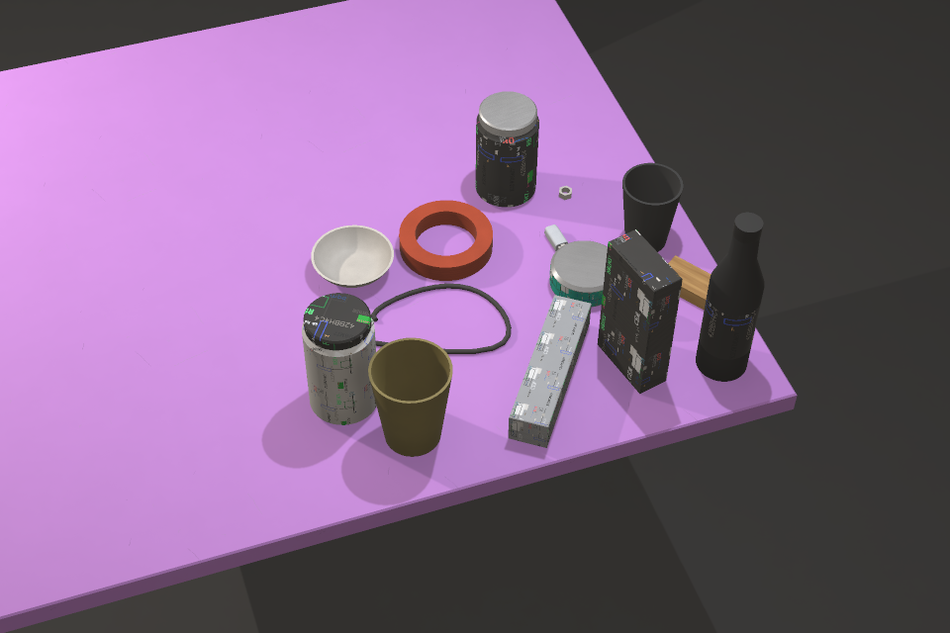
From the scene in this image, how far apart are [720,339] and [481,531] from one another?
3.132ft

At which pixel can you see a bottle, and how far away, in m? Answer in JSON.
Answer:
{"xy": [732, 305], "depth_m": 1.712}

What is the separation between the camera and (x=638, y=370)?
1.775 m

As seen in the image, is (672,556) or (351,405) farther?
(672,556)

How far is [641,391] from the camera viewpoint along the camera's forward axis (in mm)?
1795

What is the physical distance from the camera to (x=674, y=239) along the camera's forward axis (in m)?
1.960

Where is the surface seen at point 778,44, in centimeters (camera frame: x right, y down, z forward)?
(66.7, -60.0, 345.8)

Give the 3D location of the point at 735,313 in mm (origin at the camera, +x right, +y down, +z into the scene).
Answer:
(286, -4, 1721)

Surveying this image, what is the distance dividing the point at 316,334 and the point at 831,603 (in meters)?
1.225

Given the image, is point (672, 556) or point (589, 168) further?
point (672, 556)

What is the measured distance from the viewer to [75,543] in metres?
1.659

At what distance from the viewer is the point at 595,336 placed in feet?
6.084

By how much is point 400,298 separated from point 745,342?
0.415 metres

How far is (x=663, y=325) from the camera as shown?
172.3cm

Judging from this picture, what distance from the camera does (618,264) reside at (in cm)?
171.3

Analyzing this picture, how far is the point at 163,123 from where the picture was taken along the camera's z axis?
209.4 cm

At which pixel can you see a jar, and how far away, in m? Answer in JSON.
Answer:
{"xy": [339, 358], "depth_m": 1.670}

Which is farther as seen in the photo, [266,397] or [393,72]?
[393,72]

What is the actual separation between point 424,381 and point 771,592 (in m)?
1.035
